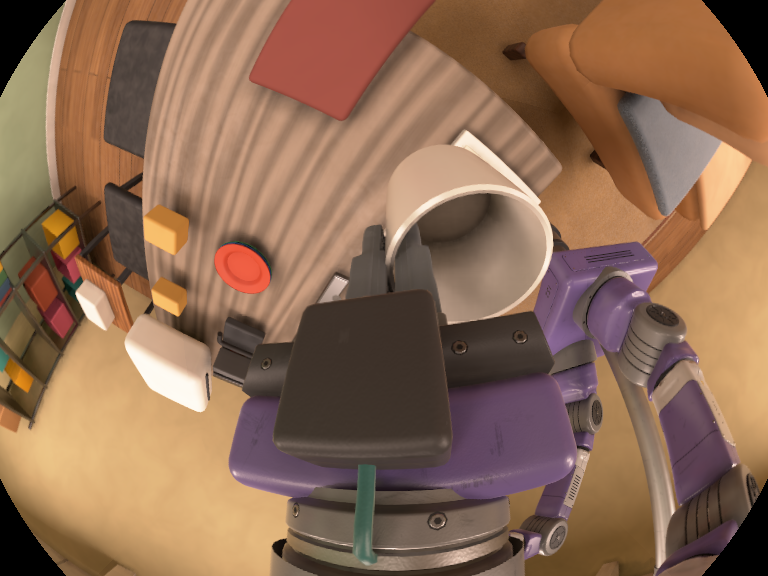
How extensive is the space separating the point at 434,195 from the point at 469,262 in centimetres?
9.8

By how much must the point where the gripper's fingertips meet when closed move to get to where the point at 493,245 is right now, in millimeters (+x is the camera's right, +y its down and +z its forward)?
(74, -3, 19)

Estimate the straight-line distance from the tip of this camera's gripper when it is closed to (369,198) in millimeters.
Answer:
329

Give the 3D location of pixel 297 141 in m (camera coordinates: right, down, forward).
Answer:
(-0.147, -0.250, 0.375)

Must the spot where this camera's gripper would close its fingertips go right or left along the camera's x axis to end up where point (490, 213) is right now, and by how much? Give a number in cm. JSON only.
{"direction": "right", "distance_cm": 7.7}

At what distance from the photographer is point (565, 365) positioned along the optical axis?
0.51m

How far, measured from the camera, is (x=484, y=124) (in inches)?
13.69

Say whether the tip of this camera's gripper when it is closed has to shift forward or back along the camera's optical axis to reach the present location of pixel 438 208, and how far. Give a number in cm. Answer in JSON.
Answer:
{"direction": "forward", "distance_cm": 3.4}

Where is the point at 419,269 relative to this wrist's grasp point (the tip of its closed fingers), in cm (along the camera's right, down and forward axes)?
(0.9, 2.0, -4.6)

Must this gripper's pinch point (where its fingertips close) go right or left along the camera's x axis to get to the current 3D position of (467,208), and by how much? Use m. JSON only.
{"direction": "right", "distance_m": 0.059}

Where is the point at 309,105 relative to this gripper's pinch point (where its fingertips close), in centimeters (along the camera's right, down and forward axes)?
(-11.8, -24.5, 15.3)

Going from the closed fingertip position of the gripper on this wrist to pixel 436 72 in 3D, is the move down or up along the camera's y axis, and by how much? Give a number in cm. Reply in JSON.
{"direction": "up", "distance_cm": 30.2}

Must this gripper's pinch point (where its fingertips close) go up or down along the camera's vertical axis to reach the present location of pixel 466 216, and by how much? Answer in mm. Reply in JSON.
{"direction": "up", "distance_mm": 29}

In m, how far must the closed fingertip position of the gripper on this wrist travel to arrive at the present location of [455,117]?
0.33

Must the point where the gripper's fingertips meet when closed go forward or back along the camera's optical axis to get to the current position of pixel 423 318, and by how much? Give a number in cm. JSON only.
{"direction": "back", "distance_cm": 10.6}

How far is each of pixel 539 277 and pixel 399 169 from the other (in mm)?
111

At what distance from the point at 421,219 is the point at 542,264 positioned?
0.10m

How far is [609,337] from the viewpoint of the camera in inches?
13.20

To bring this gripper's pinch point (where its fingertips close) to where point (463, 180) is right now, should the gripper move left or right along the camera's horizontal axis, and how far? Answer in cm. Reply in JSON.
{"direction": "right", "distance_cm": 2.7}

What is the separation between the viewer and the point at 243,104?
0.32m
